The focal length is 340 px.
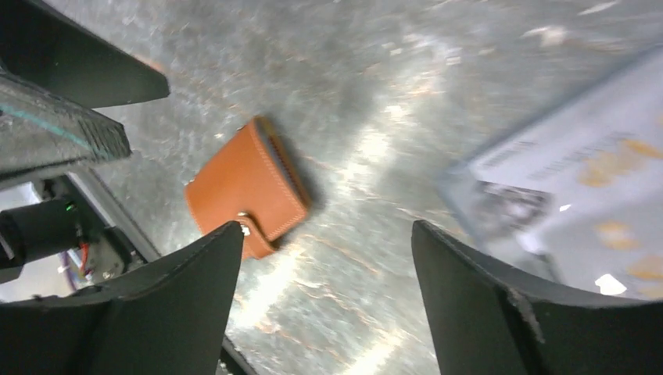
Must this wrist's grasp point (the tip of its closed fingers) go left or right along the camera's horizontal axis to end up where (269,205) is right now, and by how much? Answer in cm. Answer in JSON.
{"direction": "left", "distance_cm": 4.0}

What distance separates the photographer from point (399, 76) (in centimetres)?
18.6

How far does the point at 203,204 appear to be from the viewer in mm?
268

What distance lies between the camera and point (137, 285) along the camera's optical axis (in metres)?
0.078

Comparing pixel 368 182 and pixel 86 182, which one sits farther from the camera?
pixel 86 182

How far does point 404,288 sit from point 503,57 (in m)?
0.141

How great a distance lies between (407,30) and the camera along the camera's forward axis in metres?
0.178

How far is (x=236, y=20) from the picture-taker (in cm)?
23.3

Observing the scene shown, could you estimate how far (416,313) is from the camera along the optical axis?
0.697 feet

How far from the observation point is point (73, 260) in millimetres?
435

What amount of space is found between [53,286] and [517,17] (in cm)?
64.7

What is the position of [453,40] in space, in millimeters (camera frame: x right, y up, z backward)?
(62, 74, -168)

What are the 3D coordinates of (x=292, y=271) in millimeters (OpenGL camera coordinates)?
(-29, -63, -258)

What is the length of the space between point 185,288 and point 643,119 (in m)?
0.184

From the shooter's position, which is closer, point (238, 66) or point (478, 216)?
point (478, 216)

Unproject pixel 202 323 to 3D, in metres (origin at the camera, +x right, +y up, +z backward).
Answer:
(-0.037, -0.040, -0.098)

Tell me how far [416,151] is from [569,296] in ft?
0.424

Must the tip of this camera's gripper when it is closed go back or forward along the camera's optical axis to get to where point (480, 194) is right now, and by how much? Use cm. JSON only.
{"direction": "forward", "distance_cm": 2.8}

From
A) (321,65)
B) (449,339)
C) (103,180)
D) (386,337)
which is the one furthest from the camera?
(103,180)

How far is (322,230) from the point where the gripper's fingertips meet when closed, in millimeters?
87

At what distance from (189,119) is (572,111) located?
261 mm

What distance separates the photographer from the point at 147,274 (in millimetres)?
87

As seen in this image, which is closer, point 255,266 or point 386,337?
point 386,337

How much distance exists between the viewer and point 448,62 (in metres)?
0.171

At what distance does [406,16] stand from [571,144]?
10.2cm

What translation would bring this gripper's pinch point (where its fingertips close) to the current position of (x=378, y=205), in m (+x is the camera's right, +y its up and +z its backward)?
(0.031, 0.007, -0.060)

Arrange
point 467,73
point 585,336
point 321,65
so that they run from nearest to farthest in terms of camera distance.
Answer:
point 585,336
point 467,73
point 321,65
